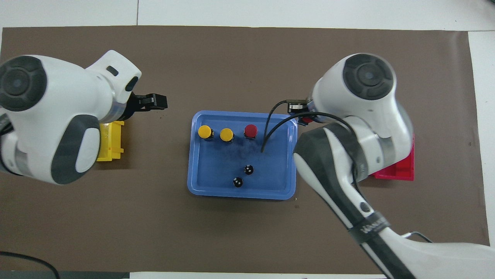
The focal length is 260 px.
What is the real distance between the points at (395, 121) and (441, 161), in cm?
63.8
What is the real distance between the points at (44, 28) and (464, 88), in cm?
144.0
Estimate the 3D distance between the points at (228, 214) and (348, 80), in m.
0.607
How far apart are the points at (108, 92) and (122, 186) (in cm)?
49.7
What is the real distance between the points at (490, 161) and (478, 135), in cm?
8.6
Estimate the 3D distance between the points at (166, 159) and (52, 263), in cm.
46.1
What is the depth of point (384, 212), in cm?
83.4
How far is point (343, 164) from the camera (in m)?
0.375
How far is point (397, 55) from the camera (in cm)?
88.5
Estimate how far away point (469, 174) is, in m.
0.844
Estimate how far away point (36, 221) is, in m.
0.826
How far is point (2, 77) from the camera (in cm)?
31.1
